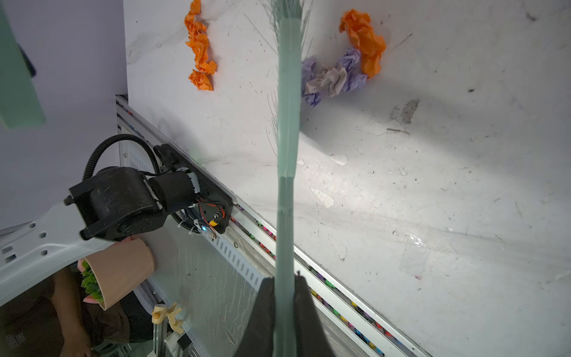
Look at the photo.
Of the spot at (x=502, y=277) and the spot at (x=191, y=18), the lower depth value goes to the spot at (x=502, y=277).
Out of the spot at (x=145, y=33) and the spot at (x=383, y=178), the one further from the camera is the spot at (x=145, y=33).
The spot at (x=502, y=277) and the spot at (x=191, y=18) are 40.5 cm apart.
Of the spot at (x=249, y=254) and the spot at (x=371, y=58), the camera is closer to the spot at (x=371, y=58).
In this image, the depth of the spot at (x=90, y=125) is roughly 47.8 cm.
